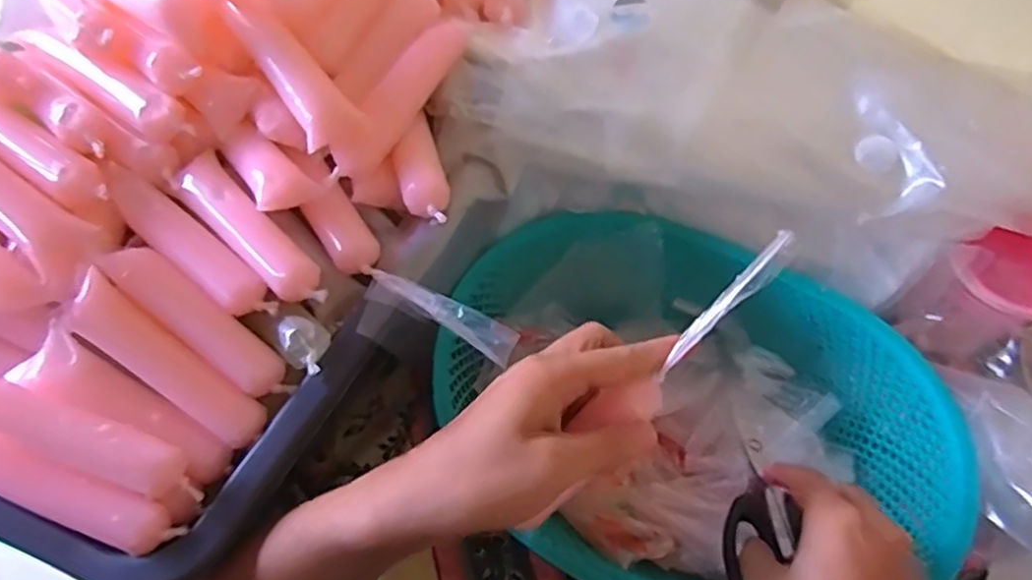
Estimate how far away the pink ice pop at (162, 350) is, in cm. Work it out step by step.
Edges: (77, 294), (253, 439)
Actual size ≈ 11.7 cm
Size in pixels = √((253 - 77)² + (439 - 294)²) = 228 px
Focal length ≈ 690 px
Distance = focal length × actual size / size in pixels = 690 × 11.7 / 228 = 35.4 cm
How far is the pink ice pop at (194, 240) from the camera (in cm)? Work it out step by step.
Edges: (103, 167), (262, 302)
Actual size ≈ 10.8 cm
Size in pixels = √((262 - 103)² + (302 - 167)²) = 209 px
Distance = focal length × actual size / size in pixels = 690 × 10.8 / 209 = 35.7 cm
